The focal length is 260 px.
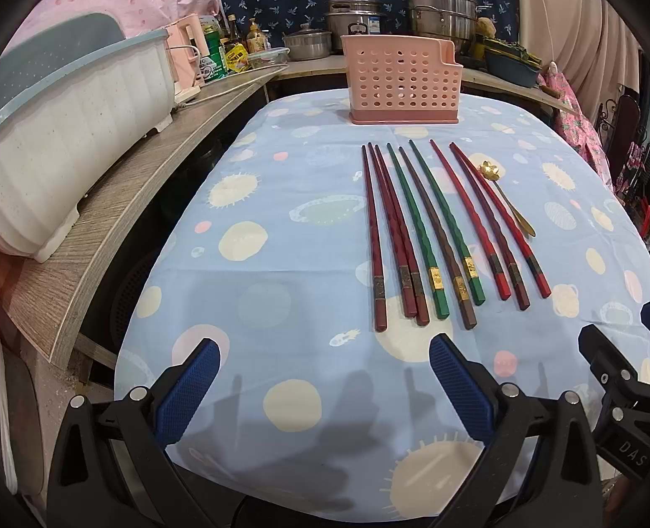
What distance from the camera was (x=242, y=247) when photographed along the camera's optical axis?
222mm

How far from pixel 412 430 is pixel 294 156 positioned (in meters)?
0.314

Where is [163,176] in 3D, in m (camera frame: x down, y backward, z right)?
(-0.096, -0.231, -0.177)

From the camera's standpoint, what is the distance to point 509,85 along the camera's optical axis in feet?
1.714

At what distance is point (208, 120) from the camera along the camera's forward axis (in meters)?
0.299

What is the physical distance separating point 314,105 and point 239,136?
16.3 cm

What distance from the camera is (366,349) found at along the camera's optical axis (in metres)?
0.155

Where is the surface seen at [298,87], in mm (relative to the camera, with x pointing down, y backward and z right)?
(-528, -633, -79)

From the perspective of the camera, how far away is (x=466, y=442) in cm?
10.7

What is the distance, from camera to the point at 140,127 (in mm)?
265

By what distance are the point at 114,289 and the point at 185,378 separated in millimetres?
550

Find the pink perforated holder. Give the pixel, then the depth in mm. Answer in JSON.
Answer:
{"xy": [400, 85], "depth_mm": 304}

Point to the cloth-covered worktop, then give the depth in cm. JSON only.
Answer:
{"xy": [280, 292], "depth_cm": 18.9}

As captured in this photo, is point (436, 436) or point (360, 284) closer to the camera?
point (436, 436)

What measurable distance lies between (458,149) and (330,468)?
14.21 inches

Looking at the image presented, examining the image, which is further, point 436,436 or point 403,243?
point 403,243

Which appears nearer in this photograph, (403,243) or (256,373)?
(256,373)

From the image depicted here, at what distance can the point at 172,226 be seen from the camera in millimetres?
554

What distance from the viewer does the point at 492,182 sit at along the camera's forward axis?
241 mm
